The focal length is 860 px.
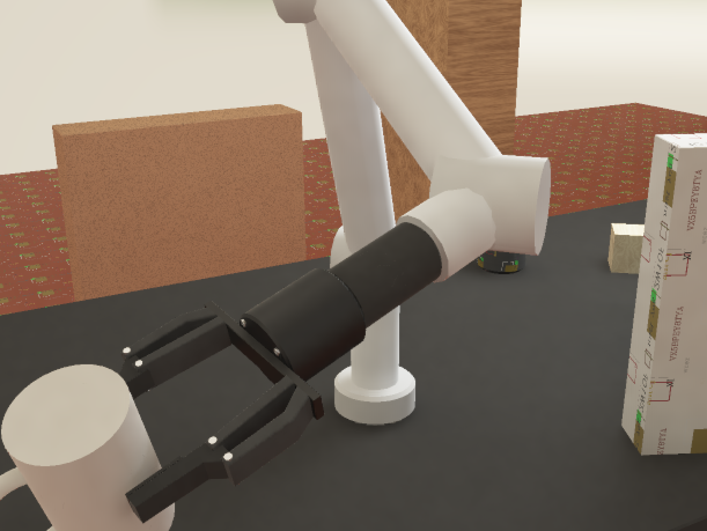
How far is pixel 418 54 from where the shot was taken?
64.3 cm

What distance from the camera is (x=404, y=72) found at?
0.632 metres

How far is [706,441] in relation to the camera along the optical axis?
86.0 centimetres

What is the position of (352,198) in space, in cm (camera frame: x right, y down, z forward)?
(-0.1, -6.4, 81.7)

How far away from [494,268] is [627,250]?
0.208 metres

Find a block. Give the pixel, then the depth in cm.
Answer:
[625,248], 133.3 cm

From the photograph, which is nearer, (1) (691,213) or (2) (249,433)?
(2) (249,433)

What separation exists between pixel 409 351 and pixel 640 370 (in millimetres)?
318

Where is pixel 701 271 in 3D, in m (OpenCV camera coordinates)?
(0.323, 0.005, 0.795)

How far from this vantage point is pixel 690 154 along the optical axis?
0.756 m

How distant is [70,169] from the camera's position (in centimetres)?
260.0

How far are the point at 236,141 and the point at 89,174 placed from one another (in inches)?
19.05

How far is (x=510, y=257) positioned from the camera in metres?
1.331

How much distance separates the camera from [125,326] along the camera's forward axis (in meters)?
1.169

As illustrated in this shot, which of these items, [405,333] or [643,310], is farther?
[405,333]

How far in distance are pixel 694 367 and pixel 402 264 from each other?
1.382 feet

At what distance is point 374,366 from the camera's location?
2.996 ft

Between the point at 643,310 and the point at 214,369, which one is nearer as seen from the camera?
the point at 643,310
